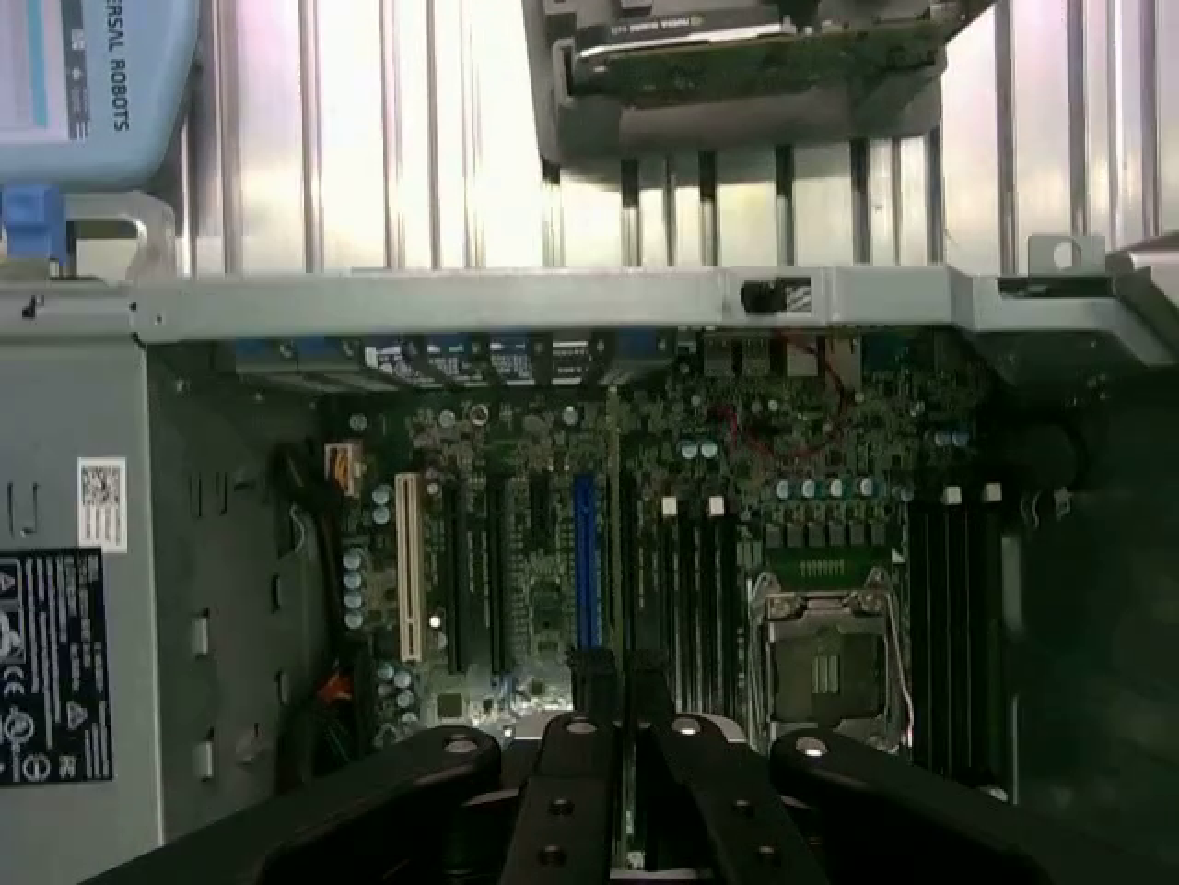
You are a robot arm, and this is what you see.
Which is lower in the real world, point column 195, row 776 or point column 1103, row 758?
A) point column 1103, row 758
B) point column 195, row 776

A

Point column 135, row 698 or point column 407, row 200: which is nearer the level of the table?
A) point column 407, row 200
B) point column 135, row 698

A

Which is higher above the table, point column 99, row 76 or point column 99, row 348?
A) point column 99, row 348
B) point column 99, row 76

A

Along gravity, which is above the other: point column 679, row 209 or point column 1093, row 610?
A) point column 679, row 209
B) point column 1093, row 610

B

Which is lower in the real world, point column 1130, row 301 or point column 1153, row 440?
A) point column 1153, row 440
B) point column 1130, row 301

A

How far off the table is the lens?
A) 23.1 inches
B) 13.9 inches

B

